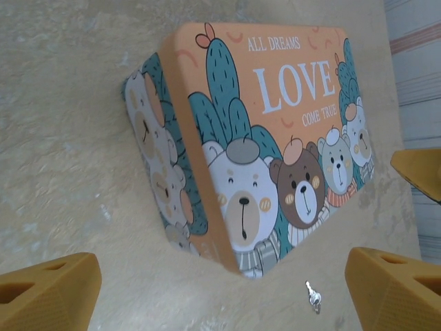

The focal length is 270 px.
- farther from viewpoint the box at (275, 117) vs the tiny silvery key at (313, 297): the tiny silvery key
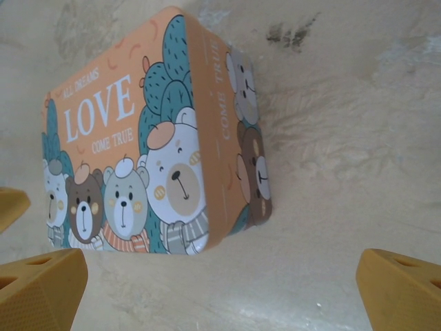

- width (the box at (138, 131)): 0.125 meters
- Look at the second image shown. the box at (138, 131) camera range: 0.151 meters
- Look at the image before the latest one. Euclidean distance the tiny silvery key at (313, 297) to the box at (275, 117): 0.231 meters
